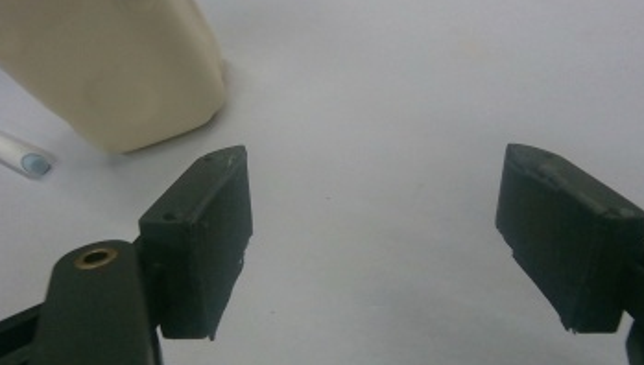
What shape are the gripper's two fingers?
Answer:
They are chunky, angular blocks that taper towards their tips.
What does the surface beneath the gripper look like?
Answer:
A plain, pale whitish surface
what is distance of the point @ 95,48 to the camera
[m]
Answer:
0.179 m.
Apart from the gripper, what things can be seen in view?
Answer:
A beige object, partly out of frame, and the end of a thin white pen-like item with a bluish tip.
